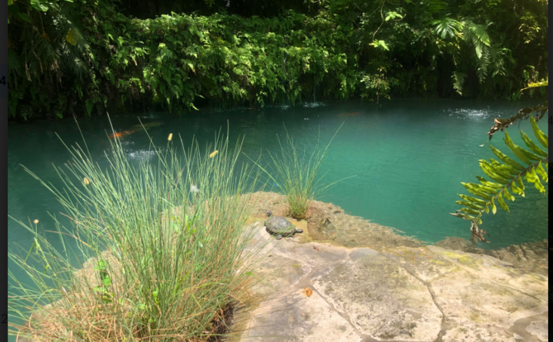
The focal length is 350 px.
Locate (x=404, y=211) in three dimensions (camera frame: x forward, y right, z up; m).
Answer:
(3.40, 1.26, -0.40)

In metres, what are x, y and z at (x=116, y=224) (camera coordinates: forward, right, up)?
(1.44, -0.67, -0.22)

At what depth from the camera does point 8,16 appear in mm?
4910

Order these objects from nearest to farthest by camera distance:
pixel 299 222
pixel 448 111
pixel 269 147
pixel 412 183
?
pixel 299 222
pixel 412 183
pixel 269 147
pixel 448 111

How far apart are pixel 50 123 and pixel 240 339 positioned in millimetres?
6460

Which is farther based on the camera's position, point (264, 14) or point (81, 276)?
point (264, 14)

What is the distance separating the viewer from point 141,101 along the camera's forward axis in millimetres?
7195

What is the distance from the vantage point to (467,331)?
5.02 ft

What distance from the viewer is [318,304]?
69.0 inches

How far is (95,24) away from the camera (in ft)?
20.3

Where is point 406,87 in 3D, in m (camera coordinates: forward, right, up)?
(8.81, 3.30, 2.12)

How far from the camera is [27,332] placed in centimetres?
135

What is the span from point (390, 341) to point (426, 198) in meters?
2.50

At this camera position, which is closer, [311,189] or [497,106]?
[311,189]

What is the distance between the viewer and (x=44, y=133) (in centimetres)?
579

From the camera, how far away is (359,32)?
8.38 m

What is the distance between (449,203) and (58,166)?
459 cm

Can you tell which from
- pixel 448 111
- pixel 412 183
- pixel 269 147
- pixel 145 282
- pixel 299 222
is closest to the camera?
pixel 145 282

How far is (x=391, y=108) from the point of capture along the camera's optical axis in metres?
8.05

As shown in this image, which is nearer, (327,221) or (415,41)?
(327,221)

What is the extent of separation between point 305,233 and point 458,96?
8082 millimetres

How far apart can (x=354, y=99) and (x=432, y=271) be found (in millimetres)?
7519

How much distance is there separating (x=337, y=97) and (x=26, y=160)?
259 inches
